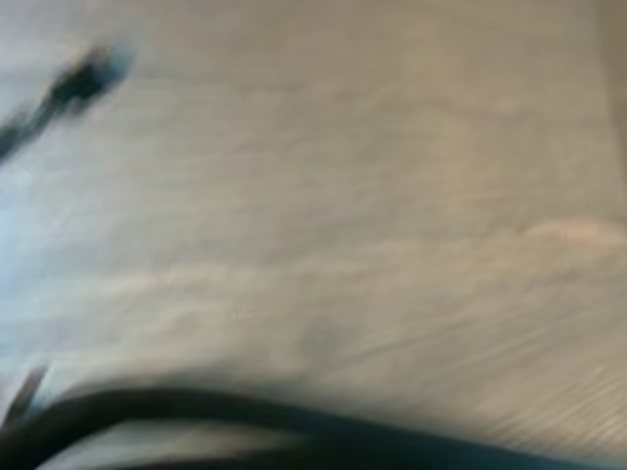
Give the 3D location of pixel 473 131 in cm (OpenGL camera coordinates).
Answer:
(14.4, 9.4, -59.0)

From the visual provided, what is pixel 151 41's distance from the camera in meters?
0.404

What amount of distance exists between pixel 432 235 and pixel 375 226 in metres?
0.064

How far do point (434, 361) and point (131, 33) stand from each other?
304 mm

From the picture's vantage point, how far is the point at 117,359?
0.357 meters

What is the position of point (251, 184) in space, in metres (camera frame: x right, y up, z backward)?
(-0.036, 0.031, -0.429)

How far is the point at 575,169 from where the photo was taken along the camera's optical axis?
701 millimetres

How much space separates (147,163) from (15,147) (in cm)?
6.5

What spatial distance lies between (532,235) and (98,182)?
16.19 inches

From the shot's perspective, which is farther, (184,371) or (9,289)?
(184,371)

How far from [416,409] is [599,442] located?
0.288 meters

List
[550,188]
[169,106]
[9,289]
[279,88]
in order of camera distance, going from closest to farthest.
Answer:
[9,289] < [169,106] < [279,88] < [550,188]

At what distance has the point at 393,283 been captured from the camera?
493 mm

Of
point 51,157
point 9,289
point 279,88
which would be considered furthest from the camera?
point 279,88

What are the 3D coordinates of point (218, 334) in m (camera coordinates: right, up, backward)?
(-0.053, -0.058, -0.396)

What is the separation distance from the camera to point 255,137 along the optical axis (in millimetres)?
438

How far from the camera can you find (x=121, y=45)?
1.286ft

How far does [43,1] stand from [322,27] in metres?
0.189

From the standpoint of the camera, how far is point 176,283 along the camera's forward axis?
0.385 meters

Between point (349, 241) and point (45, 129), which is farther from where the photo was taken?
point (349, 241)

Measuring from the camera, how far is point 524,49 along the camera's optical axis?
673 mm

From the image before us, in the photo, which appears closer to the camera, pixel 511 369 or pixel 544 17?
pixel 511 369

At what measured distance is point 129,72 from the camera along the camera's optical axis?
393 millimetres
